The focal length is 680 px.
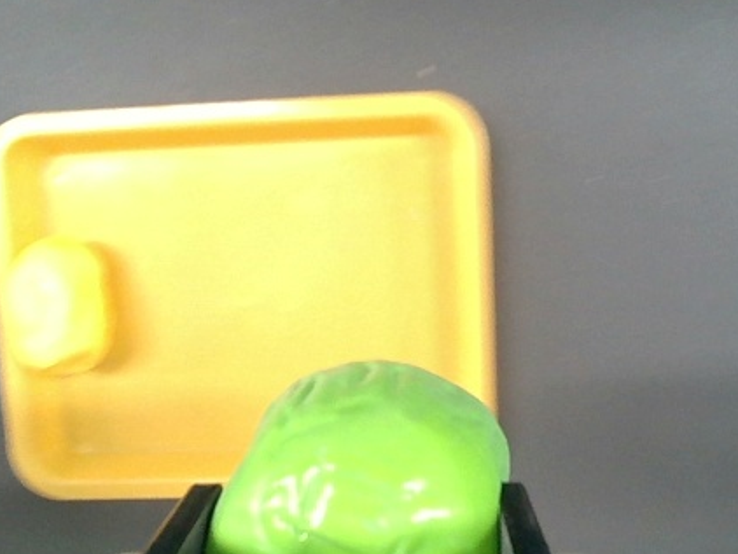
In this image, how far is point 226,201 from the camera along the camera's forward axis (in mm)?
468

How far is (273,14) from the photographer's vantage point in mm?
456

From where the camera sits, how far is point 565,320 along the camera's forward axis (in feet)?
1.52

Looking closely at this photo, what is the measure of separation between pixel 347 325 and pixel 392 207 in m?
0.09

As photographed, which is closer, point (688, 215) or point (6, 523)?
point (688, 215)

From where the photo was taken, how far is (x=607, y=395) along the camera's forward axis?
0.47 m

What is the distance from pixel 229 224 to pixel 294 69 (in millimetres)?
114

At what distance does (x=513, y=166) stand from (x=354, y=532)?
14.16 inches

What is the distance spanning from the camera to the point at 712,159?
1.461ft

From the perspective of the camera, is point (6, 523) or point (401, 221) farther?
point (6, 523)

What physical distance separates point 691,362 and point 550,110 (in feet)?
0.65

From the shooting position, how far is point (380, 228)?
18.17 inches

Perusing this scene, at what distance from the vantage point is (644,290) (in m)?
0.46

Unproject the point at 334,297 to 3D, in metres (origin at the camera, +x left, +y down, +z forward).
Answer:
(0.023, 0.015, 0.468)

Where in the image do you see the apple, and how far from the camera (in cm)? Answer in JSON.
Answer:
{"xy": [357, 519], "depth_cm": 13.4}

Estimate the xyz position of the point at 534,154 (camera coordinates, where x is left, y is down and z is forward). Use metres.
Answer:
(-0.111, -0.082, 0.453)

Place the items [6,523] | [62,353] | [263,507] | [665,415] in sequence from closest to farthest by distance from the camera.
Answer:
[263,507] < [62,353] < [665,415] < [6,523]

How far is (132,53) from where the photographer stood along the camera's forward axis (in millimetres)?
465
